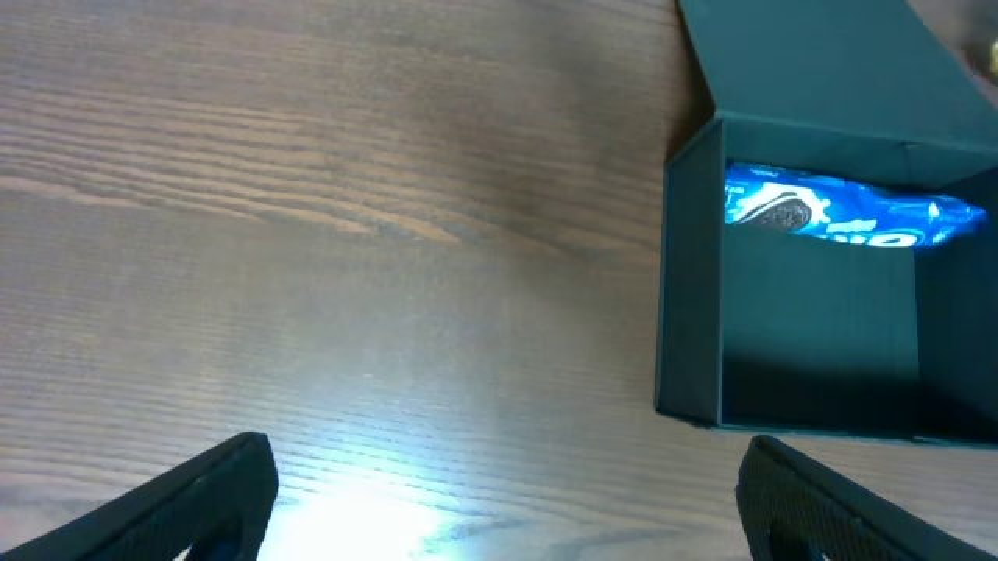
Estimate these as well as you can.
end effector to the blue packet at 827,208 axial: 24.5 centimeters
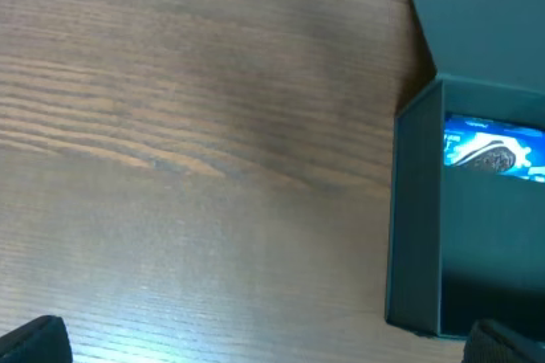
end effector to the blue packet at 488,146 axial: 24.5 centimeters
